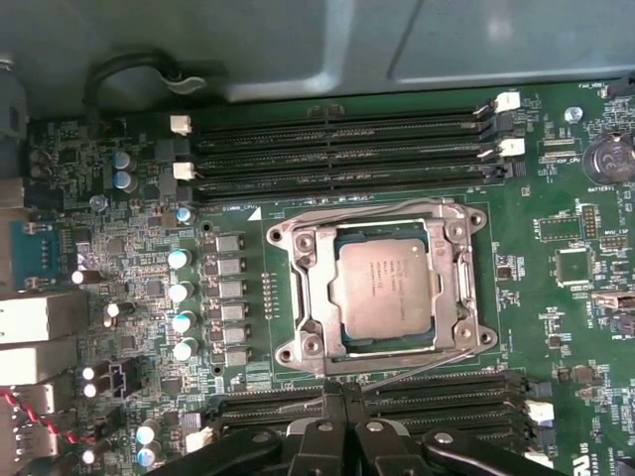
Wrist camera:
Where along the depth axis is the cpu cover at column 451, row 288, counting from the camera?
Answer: 17.6 cm
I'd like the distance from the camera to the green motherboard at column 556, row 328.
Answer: 18.4 cm
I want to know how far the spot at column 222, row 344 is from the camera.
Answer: 18.0 cm
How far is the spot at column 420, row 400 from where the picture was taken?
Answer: 17.8 cm
